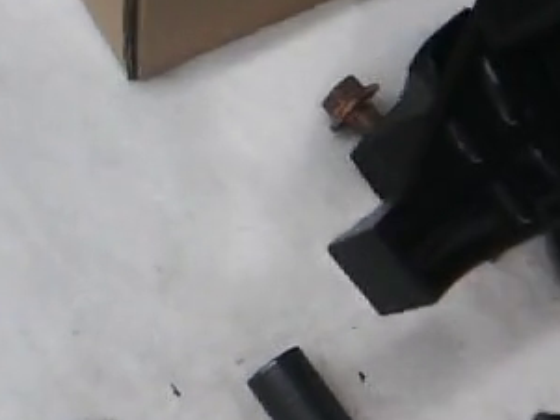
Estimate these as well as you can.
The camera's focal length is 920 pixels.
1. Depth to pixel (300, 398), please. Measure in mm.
239 millimeters.
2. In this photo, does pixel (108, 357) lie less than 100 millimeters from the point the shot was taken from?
No.
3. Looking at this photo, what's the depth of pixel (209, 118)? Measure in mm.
281 millimeters.
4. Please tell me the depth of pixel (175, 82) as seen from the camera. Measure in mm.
284 millimeters.
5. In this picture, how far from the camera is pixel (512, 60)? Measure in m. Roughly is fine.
0.18 meters.
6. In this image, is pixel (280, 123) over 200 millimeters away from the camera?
Yes.
